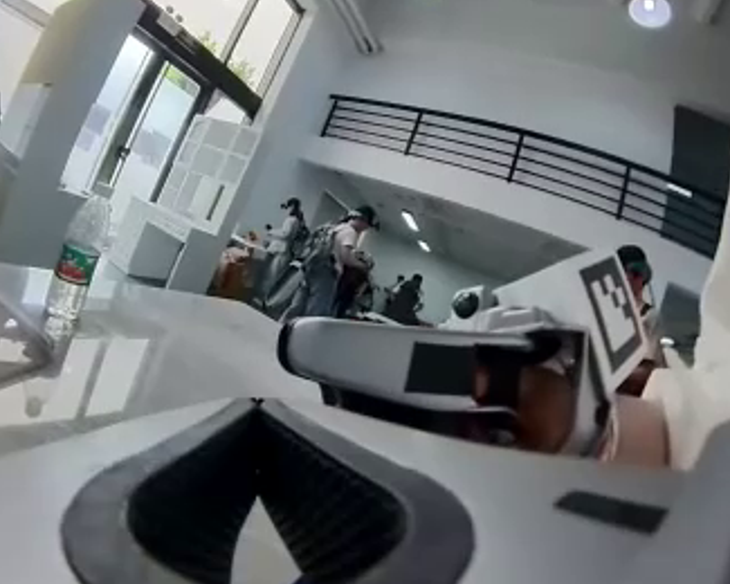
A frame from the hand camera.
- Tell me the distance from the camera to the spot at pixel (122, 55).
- about 2.2 meters
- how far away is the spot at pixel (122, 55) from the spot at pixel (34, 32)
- about 0.9 meters
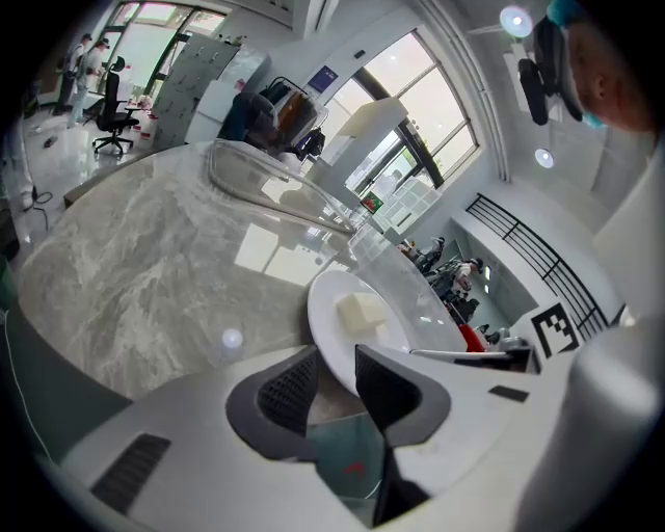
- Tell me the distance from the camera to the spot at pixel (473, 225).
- about 3.4 meters
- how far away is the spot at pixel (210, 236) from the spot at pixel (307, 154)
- about 2.8 meters
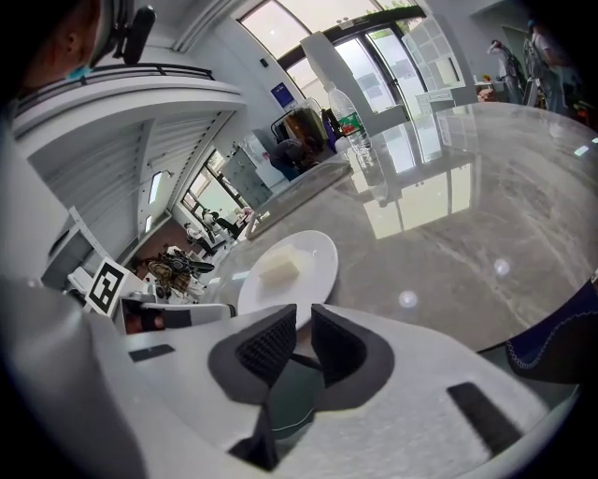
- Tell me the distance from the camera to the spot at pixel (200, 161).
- about 3.3 meters
